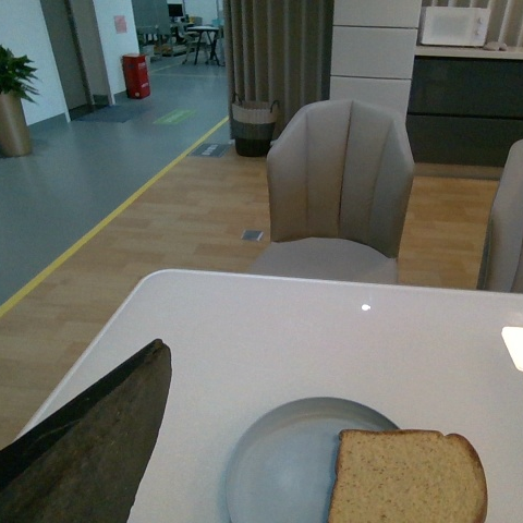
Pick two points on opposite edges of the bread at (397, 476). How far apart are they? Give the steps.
True size ≈ 14.8 cm
Edge pixels: (337, 476), (484, 476)
Size in the image = 484 − 337 = 147 px
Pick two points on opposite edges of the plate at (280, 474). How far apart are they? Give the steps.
True size ≈ 11.3 cm
Edge pixels: (251, 425), (332, 487)
Size in the image = √((332 − 251)² + (487 − 425)²) = 102 px
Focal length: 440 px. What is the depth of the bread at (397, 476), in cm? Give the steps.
Depth = focal length × true size ÷ size in the image = 440 × 14.8 ÷ 147 = 44.3 cm
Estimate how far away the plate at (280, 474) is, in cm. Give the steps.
Depth = focal length × true size ÷ size in the image = 440 × 11.3 ÷ 102 = 48.7 cm
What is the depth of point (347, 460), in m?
0.461
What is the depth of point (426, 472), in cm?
43.8
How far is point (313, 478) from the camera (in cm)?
45.2
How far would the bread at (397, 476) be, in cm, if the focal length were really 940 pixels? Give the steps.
Depth = focal length × true size ÷ size in the image = 940 × 14.8 ÷ 147 = 94.6 cm
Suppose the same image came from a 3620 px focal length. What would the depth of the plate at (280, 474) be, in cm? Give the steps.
Depth = focal length × true size ÷ size in the image = 3620 × 11.3 ÷ 102 = 401.0 cm
